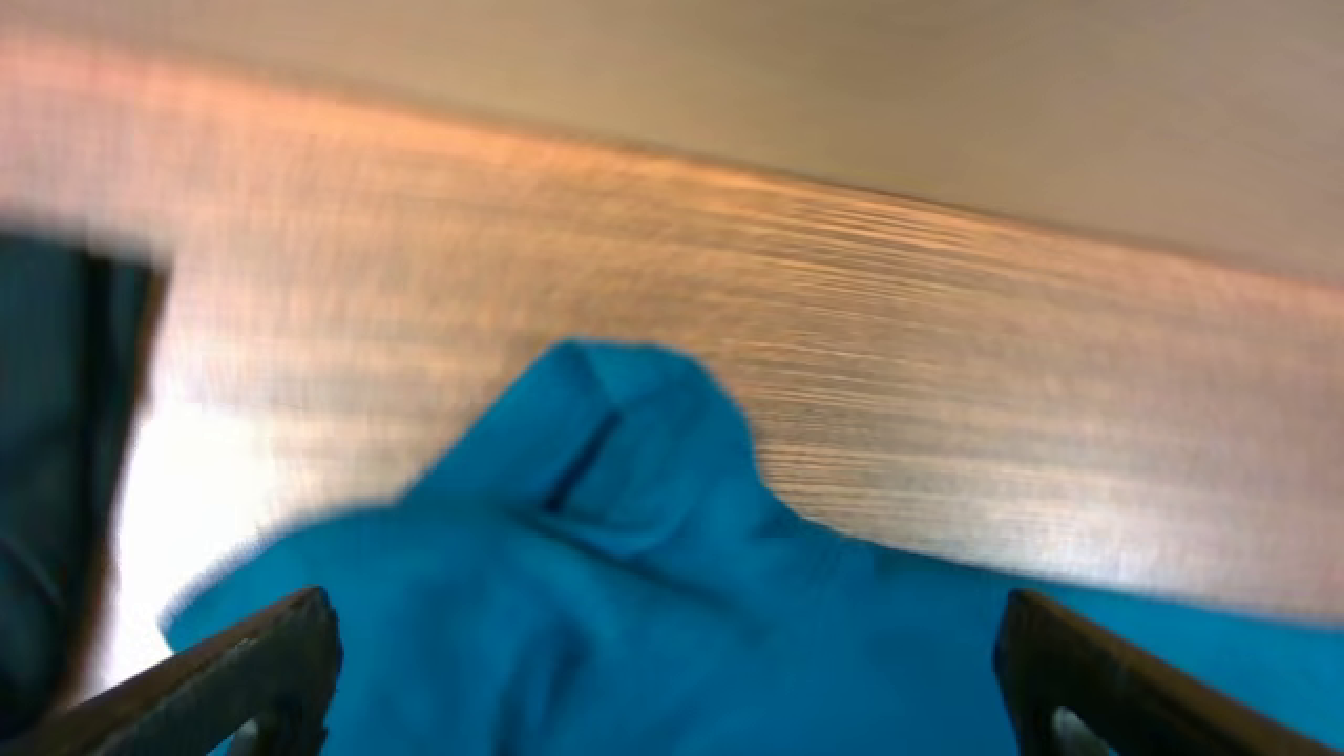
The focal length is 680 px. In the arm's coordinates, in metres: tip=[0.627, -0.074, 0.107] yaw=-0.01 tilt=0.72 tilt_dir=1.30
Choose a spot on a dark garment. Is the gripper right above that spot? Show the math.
Dark garment: pixel (72, 295)
Spot straight below the gripper: (586, 581)
Offset right in the image: about -0.133 m
Offset up in the image: about 0.068 m
Image right, in the arm's axes = (cos(yaw), sin(yaw)) = (cos(-0.01), sin(-0.01)) = (1.000, -0.010)
Image up, in the arm's axes = (-sin(yaw), cos(yaw)) = (0.010, 1.000)
Move = offset right * image right + offset up * image up = -0.133 * (1.000, -0.010) + 0.068 * (0.010, 1.000) = (-0.132, 0.069) m
Target = tip + move = (0.627, -0.074) + (-0.132, 0.069) = (0.495, -0.005) m
Length of the move = sqrt((-0.132)^2 + 0.069^2) = 0.149 m
Lined up (within 0.02 m)? 0.149 >= 0.02, so no
